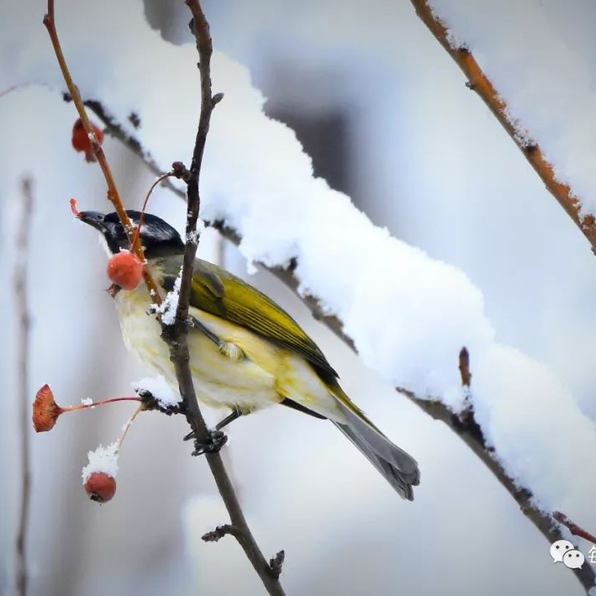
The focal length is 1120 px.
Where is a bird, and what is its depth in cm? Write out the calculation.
Location: (240, 346)
Edge pixels: (77, 215), (418, 482)
Size in the image = sqrt((418 - 77)^2 + (482 - 215)^2) = 433 px
True size ≈ 14.5 cm
Depth = focal length * true size / size in the image = 1120 * 14.5 / 433 = 37.5 cm
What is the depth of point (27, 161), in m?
0.419
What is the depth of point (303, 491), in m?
0.396
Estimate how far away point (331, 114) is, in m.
0.410
